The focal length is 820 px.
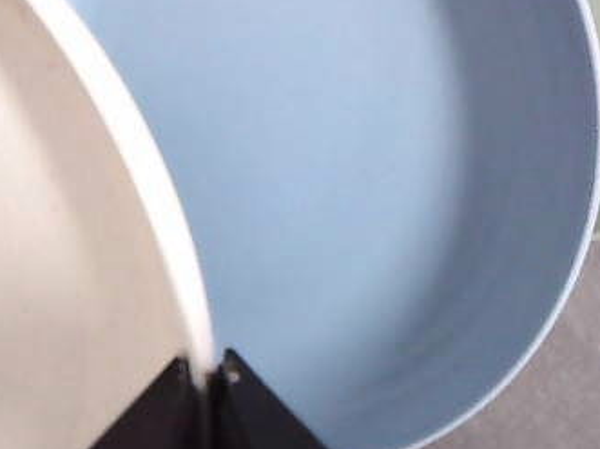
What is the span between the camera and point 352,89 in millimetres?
235

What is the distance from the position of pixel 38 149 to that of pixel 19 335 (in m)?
0.038

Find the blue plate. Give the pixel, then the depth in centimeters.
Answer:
(374,104), 23.2 centimeters

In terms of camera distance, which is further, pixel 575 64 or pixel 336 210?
pixel 336 210

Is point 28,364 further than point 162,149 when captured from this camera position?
No

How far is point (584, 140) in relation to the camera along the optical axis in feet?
0.636

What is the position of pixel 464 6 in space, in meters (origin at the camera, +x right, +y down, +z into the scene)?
(0.041, -0.055, 0.211)

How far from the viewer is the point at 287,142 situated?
24.8cm

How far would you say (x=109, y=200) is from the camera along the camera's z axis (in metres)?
0.132

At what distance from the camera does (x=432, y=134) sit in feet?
0.737

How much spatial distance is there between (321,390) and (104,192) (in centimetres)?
13.3

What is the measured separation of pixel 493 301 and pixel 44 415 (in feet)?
0.381

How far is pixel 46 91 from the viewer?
0.433ft

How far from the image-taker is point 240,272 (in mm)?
263

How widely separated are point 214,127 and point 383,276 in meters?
0.072

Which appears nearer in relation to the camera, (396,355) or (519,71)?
(519,71)

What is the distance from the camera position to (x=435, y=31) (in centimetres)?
21.9

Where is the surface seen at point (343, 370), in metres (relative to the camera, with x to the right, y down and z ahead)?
(0.012, 0.043, 0.244)
